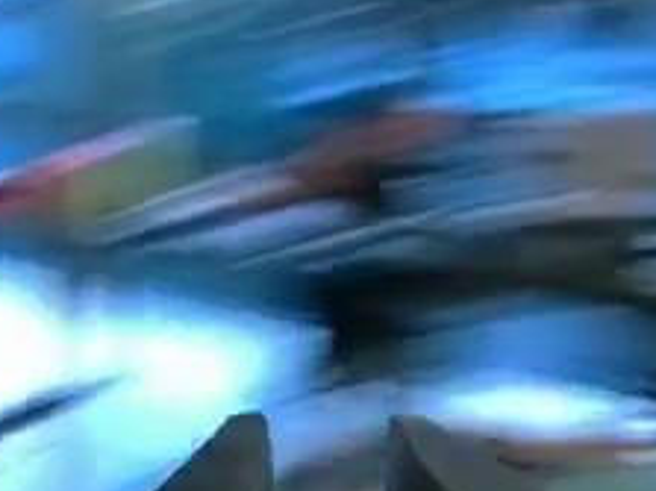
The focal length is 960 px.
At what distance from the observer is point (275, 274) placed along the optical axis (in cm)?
298.9

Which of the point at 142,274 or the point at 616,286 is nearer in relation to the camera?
the point at 616,286

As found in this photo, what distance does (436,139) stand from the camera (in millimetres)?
2702

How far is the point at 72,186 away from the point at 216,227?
58.9cm

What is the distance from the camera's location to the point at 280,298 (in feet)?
9.788

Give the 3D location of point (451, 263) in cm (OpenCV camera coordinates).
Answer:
(33.7, 5.2, 269.5)

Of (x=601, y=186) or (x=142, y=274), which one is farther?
(x=142, y=274)

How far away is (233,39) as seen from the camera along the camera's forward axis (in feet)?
9.696

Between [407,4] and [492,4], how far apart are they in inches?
9.59

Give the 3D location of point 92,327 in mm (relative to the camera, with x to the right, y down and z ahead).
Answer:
(-845, 296, 3344)

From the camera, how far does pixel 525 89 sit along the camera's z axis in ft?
8.426

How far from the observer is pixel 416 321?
2753 mm

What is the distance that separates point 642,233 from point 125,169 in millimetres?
1657

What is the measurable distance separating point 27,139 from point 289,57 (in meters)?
1.055

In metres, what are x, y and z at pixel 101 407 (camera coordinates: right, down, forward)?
(-0.759, 0.541, 3.109)

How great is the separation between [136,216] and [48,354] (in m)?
0.611

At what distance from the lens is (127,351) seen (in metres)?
3.314

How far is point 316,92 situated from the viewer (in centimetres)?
286.5

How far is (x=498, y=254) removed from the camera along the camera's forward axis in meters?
2.621

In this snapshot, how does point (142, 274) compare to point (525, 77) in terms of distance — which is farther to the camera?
point (142, 274)

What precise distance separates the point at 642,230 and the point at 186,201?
1.413m
